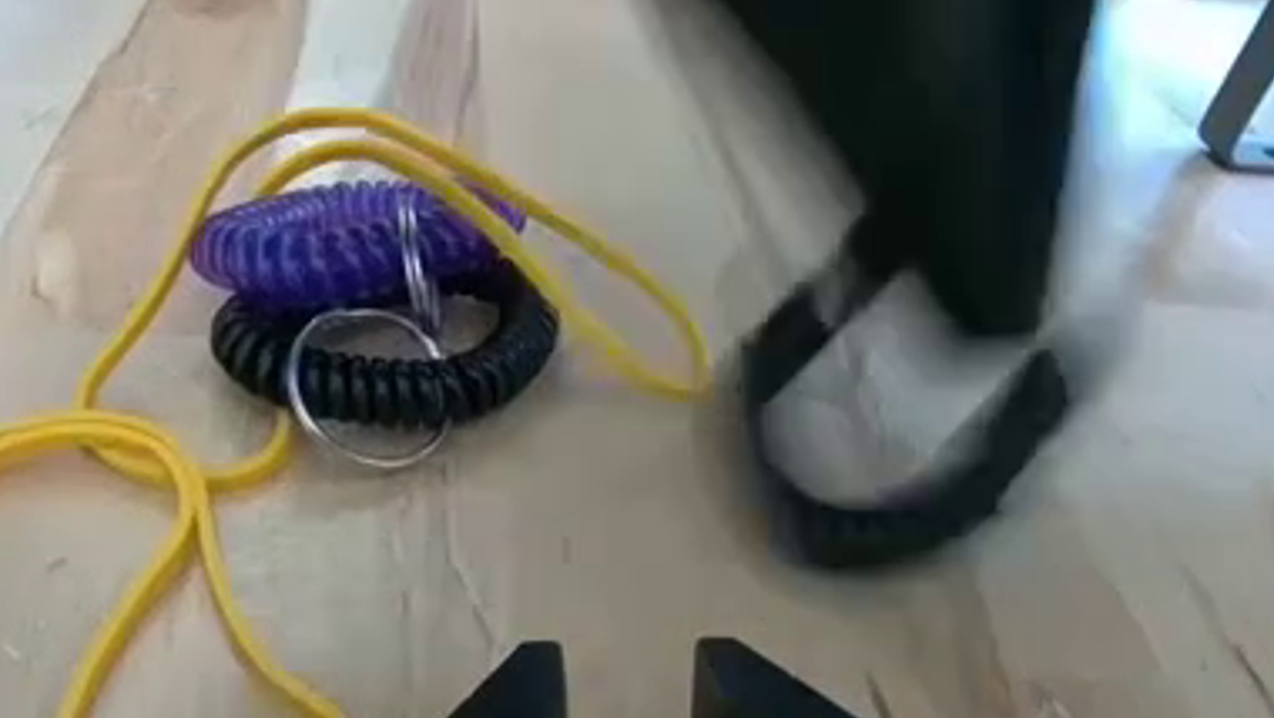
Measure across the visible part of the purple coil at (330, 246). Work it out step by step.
Actual size ≈ 4.2 cm
Endpoints: (194, 266), (469, 226)
Size in pixels = √((469 − 194)² + (266 − 226)²) = 278 px
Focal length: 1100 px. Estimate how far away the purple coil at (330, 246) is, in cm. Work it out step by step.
Depth = focal length × actual size / size in pixels = 1100 × 4.2 / 278 = 16.6 cm
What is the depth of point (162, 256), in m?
0.191
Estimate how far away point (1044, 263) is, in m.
0.150
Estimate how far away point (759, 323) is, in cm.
19.9
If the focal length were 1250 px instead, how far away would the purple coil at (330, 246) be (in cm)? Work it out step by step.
Depth = focal length × actual size / size in pixels = 1250 × 4.2 / 278 = 18.9 cm
